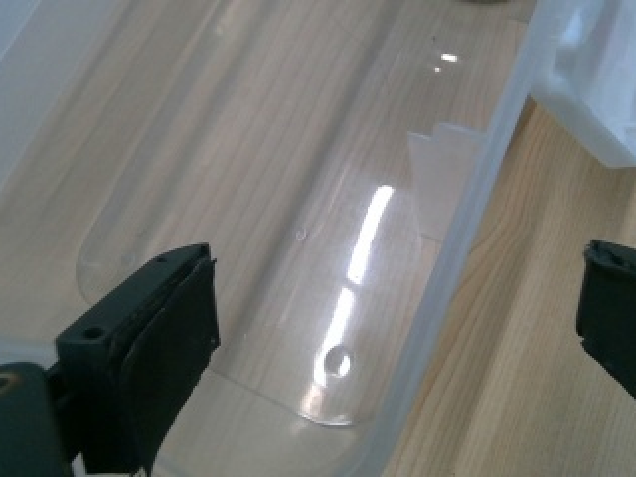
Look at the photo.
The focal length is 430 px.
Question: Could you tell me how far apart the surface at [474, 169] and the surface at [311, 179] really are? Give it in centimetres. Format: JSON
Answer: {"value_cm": 7.6}

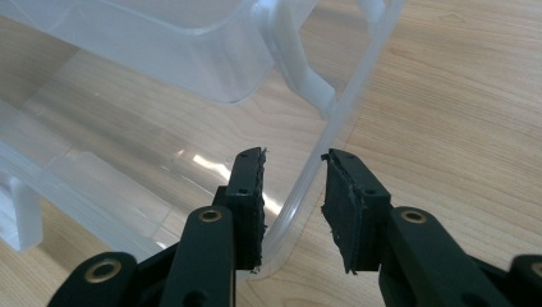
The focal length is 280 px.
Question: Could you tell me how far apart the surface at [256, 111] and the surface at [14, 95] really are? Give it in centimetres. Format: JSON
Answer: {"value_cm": 26.1}

